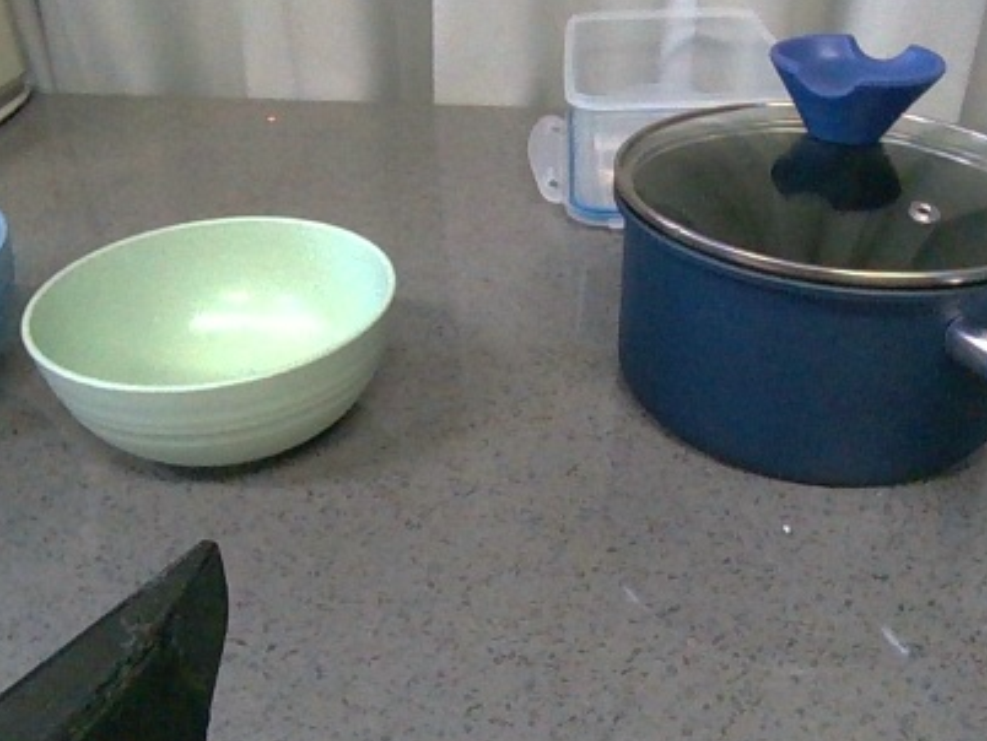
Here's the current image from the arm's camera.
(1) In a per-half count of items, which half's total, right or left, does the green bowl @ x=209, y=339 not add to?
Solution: right
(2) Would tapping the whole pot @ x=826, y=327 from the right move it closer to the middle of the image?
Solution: yes
